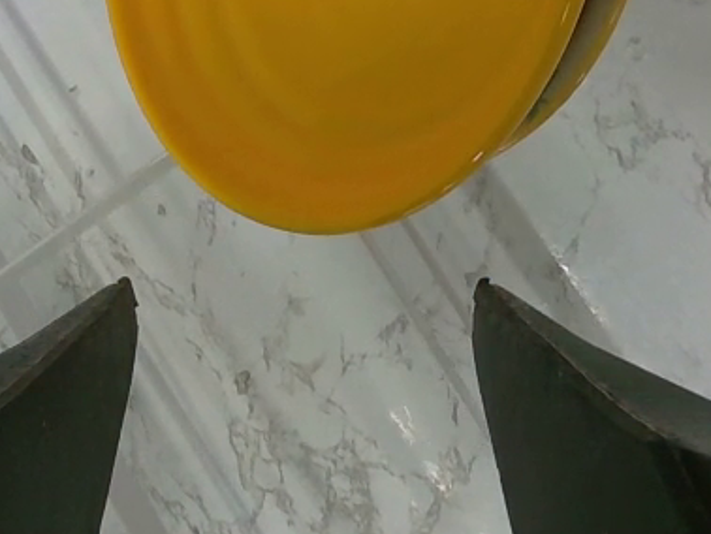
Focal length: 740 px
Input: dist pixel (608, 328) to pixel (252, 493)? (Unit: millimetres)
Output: 182 millimetres.
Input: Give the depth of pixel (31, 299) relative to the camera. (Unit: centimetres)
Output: 39.0 centimetres.
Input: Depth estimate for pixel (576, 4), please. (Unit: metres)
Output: 0.118 metres.
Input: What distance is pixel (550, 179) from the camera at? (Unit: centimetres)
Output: 22.3 centimetres.
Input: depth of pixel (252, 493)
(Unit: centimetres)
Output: 33.4 centimetres.
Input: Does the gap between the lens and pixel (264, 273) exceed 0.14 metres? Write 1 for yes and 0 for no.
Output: 1
